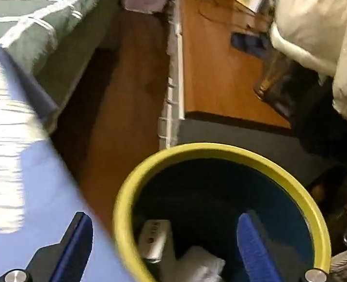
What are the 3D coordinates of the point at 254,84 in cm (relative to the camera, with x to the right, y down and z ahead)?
(22.4, -15.8, 79.9)

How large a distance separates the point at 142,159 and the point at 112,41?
4.000 ft

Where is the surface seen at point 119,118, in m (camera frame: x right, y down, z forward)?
(-0.294, -0.126, 1.607)

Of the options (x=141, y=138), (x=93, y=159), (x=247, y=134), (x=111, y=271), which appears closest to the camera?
(x=111, y=271)

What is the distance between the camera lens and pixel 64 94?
3.729 feet

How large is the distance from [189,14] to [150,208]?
1028 mm

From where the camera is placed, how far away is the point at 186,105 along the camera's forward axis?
2.211 ft

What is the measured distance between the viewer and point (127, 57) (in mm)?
2129

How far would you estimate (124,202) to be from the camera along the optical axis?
0.933ft

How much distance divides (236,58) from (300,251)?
709 millimetres

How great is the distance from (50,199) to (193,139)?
49.5 centimetres

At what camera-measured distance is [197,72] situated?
0.794 meters

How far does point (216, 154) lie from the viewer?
375 mm

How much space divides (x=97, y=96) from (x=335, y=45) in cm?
152.8

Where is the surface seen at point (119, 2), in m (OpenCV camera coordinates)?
(-0.390, -1.015, 1.988)

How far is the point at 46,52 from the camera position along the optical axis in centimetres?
84.0

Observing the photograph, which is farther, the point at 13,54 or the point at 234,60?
the point at 234,60

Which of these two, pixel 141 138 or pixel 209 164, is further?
pixel 141 138

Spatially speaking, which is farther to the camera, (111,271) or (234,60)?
(234,60)

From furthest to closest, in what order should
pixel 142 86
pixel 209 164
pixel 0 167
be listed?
1. pixel 142 86
2. pixel 209 164
3. pixel 0 167

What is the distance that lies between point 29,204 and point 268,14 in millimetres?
1602

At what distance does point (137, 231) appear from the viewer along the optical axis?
34.9 cm

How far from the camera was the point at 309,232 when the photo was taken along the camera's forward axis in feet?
1.043
